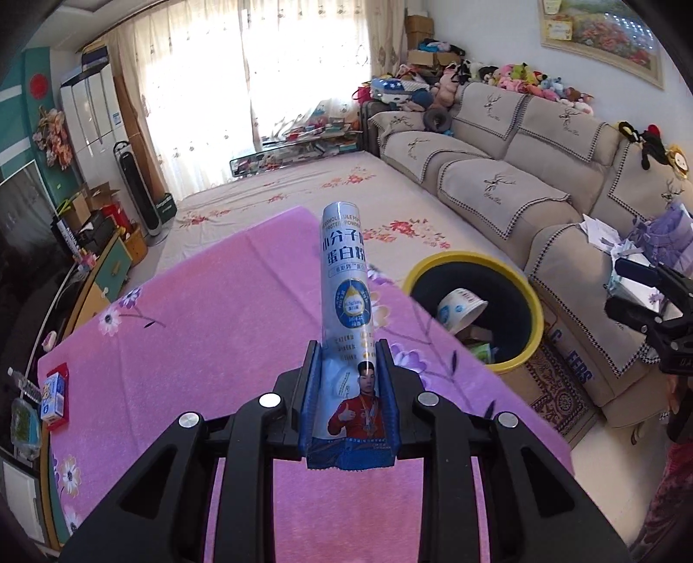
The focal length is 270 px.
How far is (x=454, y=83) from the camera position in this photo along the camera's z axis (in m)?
1.666

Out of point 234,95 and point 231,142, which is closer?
point 234,95

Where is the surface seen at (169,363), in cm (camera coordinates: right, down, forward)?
(-21.8, 9.6, 27.1)

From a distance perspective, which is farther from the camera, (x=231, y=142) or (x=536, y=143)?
(x=231, y=142)

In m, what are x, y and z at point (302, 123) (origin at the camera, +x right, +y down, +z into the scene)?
(-0.419, -1.631, 2.306)

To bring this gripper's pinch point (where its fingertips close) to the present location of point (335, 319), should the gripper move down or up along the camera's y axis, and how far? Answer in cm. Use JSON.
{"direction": "up", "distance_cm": 2.1}

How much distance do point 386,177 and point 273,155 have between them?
3.660 ft

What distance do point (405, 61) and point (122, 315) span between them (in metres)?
3.048

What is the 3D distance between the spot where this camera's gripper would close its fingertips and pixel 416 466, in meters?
0.147

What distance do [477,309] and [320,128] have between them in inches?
95.79

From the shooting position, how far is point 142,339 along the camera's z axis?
0.294 metres

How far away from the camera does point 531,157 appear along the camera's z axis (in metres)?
1.213

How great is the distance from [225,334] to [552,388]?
1.209 m

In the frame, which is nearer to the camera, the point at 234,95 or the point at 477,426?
the point at 477,426

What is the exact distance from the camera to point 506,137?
1359 mm

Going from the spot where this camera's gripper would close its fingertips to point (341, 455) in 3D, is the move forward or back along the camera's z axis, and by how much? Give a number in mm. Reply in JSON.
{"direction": "back", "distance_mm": 54}

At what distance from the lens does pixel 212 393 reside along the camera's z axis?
246 mm

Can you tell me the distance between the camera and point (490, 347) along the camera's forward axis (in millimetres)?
397

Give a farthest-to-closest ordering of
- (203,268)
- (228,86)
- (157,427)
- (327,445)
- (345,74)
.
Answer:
(345,74) → (228,86) → (203,268) → (157,427) → (327,445)

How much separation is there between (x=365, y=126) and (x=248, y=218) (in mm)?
1470

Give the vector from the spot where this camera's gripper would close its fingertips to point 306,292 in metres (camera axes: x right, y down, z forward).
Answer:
(-0.047, -0.026, 0.207)

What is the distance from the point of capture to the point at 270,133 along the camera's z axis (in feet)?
7.632

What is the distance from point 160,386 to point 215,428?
26.5 cm

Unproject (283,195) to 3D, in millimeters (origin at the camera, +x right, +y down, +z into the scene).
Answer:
(-420, -624, 1740)

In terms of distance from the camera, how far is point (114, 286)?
4.223 ft

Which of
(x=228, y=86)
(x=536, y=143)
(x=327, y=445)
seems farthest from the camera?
(x=228, y=86)

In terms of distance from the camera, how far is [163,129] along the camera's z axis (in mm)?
1782
